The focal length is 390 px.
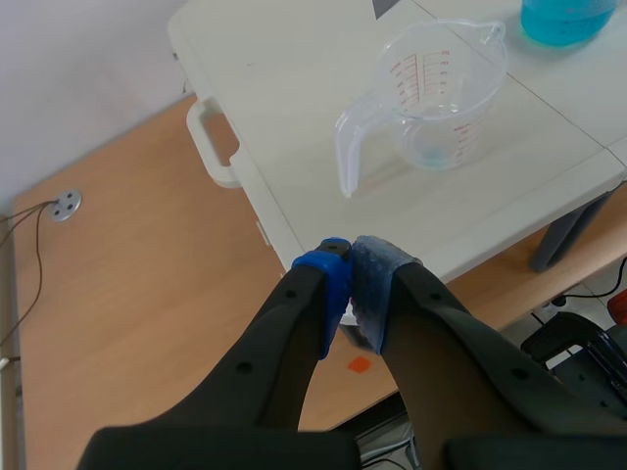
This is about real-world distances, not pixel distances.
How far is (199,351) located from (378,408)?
26.0 centimetres

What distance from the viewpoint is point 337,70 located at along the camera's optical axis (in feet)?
1.382

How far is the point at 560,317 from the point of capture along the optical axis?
1.412ft

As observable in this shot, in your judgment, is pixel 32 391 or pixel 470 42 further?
pixel 32 391

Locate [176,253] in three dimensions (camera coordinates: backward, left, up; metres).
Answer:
(-0.630, 0.230, -0.018)

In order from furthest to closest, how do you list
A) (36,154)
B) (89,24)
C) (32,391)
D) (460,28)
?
(36,154), (89,24), (32,391), (460,28)

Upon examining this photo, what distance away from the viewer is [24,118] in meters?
0.696

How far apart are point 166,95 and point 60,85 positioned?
0.185m

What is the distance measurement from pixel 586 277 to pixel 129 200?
28.68 inches

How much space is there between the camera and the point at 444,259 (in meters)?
0.299

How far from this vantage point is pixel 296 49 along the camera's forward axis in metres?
0.453

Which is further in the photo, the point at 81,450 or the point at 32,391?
the point at 32,391

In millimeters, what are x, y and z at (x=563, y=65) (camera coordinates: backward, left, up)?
(-349, -226, 163)

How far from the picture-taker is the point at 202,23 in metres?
0.521

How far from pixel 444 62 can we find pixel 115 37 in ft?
2.028

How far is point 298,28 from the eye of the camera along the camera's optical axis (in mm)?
469

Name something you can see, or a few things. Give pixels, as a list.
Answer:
- empty beaker (430, 98)

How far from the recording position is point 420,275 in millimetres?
100
